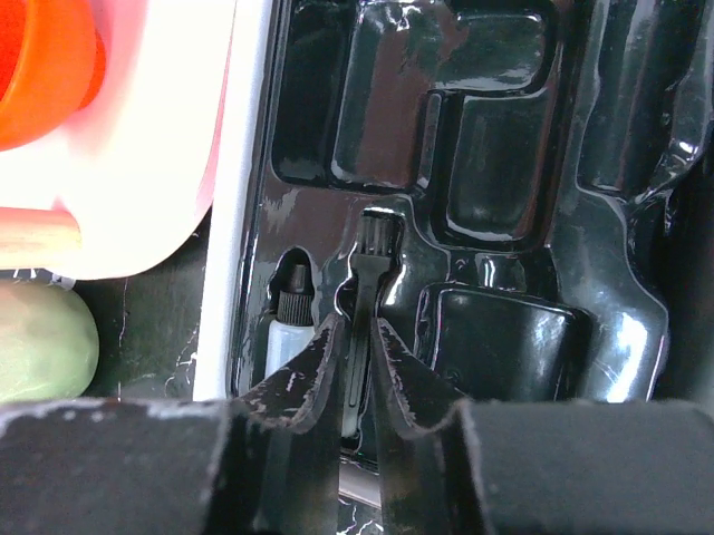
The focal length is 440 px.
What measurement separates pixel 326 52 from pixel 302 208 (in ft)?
0.232

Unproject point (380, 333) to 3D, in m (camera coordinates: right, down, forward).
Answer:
(0.006, 0.018, 0.127)

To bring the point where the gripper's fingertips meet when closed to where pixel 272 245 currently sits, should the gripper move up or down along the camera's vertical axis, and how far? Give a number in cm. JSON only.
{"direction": "up", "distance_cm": 2.9}

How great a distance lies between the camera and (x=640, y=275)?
0.126 metres

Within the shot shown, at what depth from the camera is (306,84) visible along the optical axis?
172mm

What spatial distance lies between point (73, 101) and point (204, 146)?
6.0cm

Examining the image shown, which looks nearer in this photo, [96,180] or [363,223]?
[363,223]

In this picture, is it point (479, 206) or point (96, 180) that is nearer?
point (479, 206)

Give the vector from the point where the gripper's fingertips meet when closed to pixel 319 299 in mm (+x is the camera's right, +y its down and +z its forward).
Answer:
(-13, -10, 9)

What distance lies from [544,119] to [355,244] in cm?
8.5

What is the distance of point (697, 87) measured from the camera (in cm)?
11.9

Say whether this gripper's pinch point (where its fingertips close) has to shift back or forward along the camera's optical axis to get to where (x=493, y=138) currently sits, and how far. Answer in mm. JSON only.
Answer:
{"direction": "forward", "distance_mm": 19}

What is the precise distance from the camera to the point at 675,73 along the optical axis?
0.123 m

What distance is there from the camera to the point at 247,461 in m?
0.042

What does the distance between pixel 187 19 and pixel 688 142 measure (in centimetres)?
20.7

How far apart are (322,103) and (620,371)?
0.148m

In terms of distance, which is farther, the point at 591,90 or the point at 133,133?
the point at 133,133

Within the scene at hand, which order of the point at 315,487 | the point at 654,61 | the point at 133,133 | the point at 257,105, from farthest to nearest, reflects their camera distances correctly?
the point at 133,133, the point at 257,105, the point at 654,61, the point at 315,487

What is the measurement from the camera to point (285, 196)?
0.526ft

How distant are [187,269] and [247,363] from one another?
100mm

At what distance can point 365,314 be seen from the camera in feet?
0.500

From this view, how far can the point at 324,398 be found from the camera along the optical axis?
8.4cm

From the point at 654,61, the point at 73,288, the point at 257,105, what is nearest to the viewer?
the point at 654,61

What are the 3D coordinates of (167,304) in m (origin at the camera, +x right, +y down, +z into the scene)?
(-0.112, 0.019, 0.251)

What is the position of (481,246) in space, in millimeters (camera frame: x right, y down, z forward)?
(41, -9, 150)

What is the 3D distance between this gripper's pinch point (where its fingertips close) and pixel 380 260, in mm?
25

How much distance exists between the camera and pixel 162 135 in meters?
0.211
